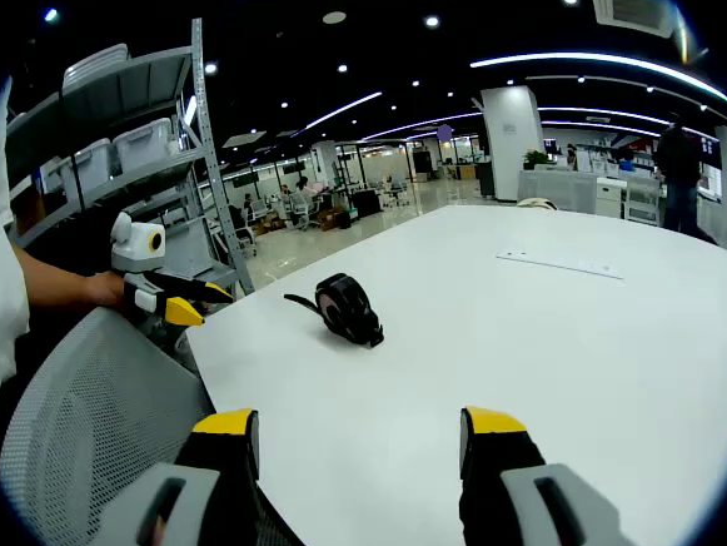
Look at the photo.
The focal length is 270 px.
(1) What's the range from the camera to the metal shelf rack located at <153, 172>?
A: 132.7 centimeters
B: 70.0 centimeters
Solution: B
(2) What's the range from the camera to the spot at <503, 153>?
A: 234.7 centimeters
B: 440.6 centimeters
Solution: B
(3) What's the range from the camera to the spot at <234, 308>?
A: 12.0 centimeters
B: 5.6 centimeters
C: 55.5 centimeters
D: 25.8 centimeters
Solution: C
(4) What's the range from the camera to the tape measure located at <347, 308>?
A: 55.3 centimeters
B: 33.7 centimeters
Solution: B
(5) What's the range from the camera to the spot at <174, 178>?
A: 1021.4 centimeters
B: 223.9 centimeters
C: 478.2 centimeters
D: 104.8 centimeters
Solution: D
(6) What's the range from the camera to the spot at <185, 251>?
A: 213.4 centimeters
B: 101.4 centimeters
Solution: B
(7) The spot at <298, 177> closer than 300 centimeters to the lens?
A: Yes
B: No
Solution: B
